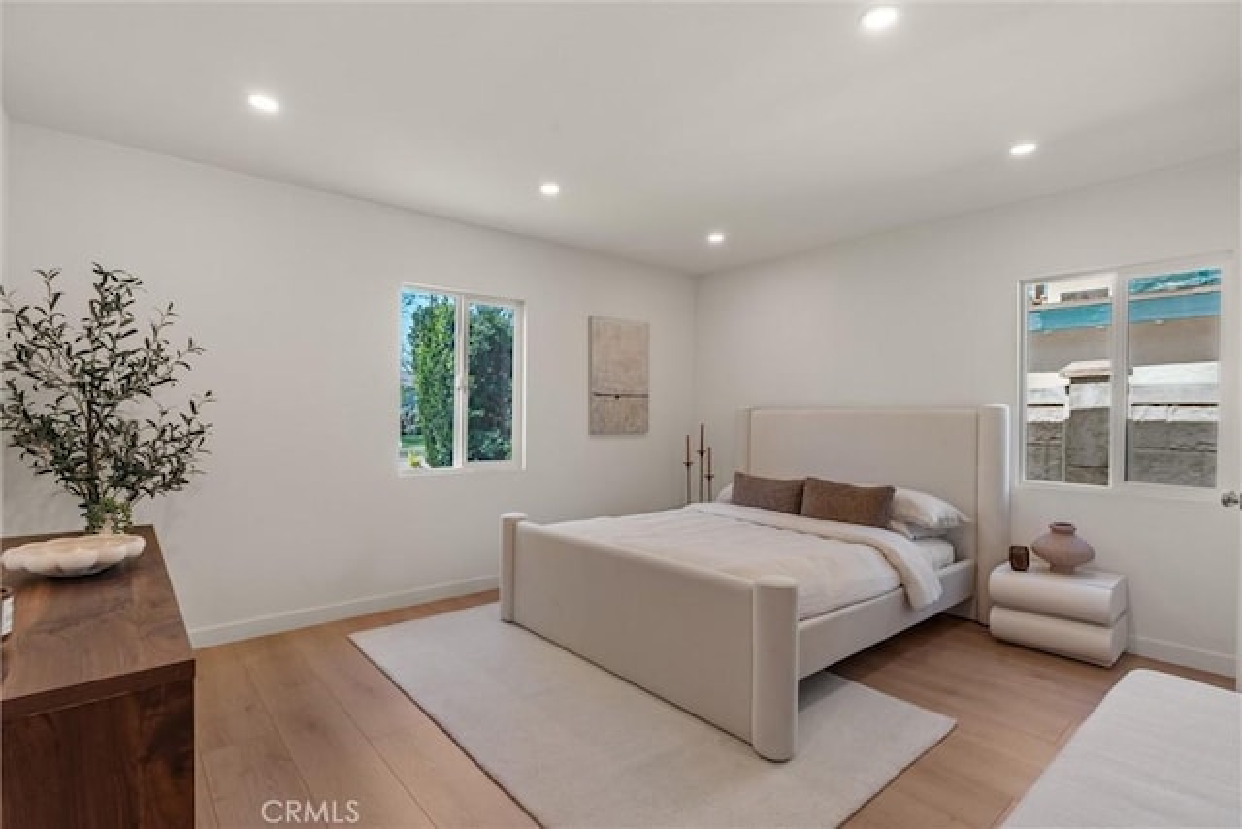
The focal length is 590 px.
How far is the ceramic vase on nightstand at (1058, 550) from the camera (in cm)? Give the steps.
Edge pixels: (1048, 525), (1087, 564)
Physical span ≈ 30.5 cm
Apparent span = √((1087 − 1048)² + (564 − 525)²) = 55 px
Distance = focal length × physical span ÷ apparent span = 590 × 30.5 ÷ 55 = 327.2 cm
